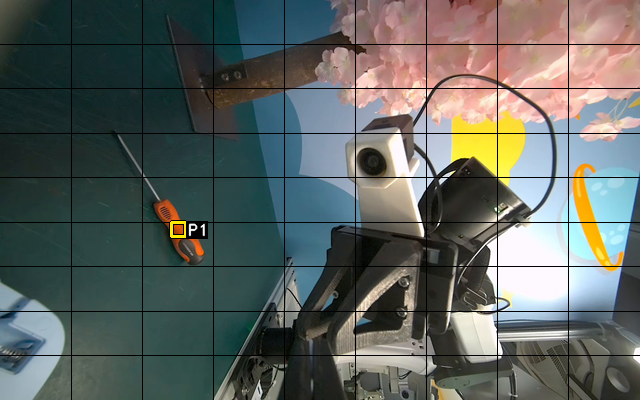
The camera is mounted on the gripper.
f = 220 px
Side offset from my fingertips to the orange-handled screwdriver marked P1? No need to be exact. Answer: left: 6 inches
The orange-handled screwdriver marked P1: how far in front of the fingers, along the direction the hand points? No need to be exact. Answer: 6 inches
